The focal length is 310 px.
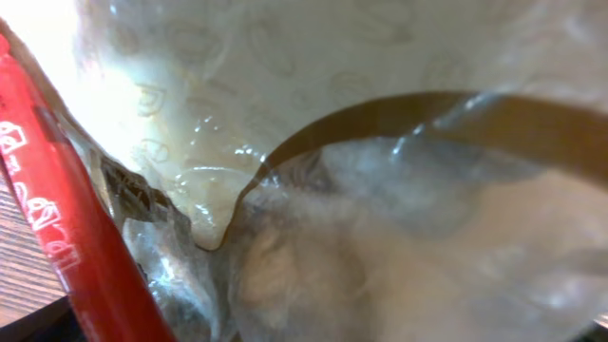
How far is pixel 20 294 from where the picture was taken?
112 mm

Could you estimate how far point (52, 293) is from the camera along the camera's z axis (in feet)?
0.364

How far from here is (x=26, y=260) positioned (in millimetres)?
106

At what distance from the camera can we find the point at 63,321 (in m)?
0.063

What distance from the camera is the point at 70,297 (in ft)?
0.210

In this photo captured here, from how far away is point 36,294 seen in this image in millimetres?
112

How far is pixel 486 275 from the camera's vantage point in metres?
0.102

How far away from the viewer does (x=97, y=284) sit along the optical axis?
65 millimetres

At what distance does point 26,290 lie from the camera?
11.1 cm
